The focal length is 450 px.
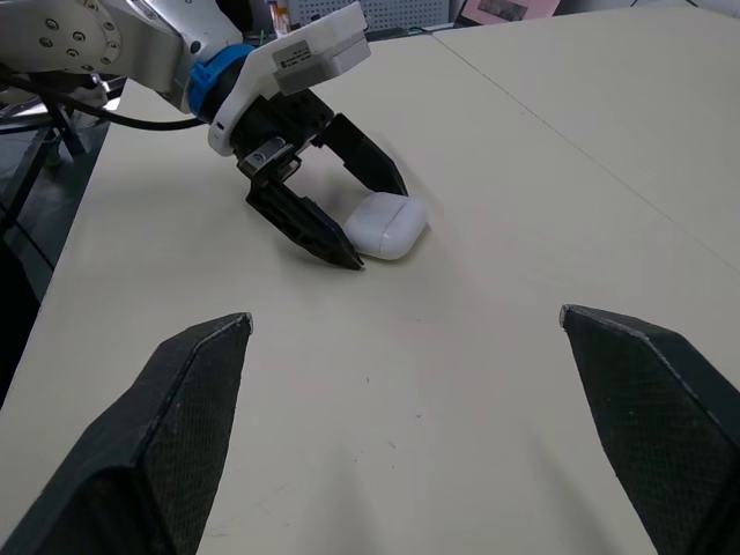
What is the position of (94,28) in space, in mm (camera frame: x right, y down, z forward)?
(-171, -155, 274)

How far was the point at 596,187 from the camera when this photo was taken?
0.37 metres

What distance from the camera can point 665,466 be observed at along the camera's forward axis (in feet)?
0.22

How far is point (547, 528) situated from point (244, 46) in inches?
12.75

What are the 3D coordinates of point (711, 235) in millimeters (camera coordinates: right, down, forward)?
(241, -32, 316)

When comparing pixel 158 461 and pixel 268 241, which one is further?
pixel 268 241

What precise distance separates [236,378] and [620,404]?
75 mm

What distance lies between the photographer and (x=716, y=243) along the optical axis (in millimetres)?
309

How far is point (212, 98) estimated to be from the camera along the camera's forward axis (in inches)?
11.49

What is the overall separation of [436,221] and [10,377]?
0.30 metres

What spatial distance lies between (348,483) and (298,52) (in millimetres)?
220

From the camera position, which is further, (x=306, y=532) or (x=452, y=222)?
(x=452, y=222)

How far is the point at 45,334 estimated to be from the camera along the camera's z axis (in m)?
0.29

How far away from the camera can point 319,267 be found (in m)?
0.31

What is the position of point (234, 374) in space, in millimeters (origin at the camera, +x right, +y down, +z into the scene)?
(-28, 19, 92)

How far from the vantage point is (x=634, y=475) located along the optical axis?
7.7 centimetres

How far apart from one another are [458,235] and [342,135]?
0.11 metres

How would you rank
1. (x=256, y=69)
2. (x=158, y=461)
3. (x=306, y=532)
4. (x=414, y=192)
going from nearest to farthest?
(x=158, y=461) → (x=306, y=532) → (x=256, y=69) → (x=414, y=192)

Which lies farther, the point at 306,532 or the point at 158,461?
the point at 306,532

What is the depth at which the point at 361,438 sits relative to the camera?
22.2cm

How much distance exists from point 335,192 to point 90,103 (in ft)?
0.62

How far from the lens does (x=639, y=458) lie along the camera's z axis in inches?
2.95

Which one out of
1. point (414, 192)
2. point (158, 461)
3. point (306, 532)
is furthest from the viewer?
point (414, 192)
